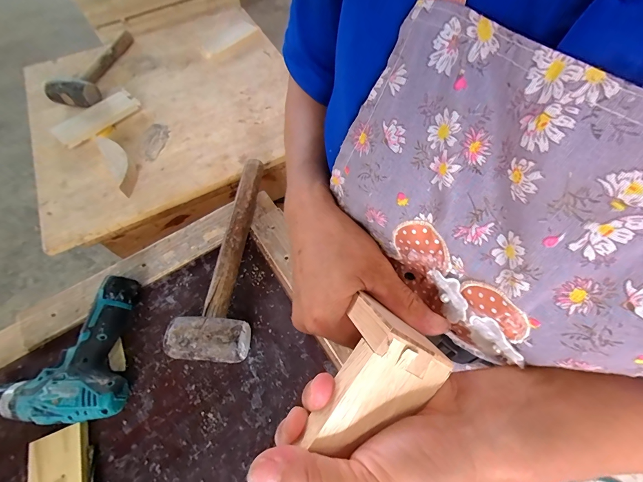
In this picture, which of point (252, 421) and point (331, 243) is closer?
point (331, 243)

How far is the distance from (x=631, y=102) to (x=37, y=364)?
660 mm

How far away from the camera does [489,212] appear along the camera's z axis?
0.159m

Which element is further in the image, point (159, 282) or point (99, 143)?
point (99, 143)

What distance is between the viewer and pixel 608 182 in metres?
0.115

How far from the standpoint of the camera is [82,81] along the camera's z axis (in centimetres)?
71.3

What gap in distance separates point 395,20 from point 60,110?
0.865 meters

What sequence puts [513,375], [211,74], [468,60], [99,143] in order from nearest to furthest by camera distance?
[468,60]
[513,375]
[99,143]
[211,74]

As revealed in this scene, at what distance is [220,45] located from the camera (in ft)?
2.727

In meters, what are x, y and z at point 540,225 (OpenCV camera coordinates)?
(0.095, -0.007, 0.133)

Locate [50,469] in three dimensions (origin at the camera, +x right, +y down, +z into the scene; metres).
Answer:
(-0.325, 0.274, 0.368)

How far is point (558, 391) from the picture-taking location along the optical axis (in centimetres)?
16.3

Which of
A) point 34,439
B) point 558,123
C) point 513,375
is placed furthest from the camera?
point 34,439

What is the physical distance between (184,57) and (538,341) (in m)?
0.962

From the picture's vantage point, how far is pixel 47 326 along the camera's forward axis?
0.459 metres

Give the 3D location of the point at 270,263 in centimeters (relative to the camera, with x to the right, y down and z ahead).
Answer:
(-8.3, 3.7, 50.3)

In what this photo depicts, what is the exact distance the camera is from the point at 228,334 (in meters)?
0.395

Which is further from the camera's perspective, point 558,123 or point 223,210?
point 223,210

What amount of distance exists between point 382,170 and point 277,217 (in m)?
0.363

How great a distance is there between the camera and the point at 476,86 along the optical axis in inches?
5.85

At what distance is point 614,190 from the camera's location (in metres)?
0.114

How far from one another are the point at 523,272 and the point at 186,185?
62.1 centimetres

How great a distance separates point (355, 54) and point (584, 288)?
0.175 metres
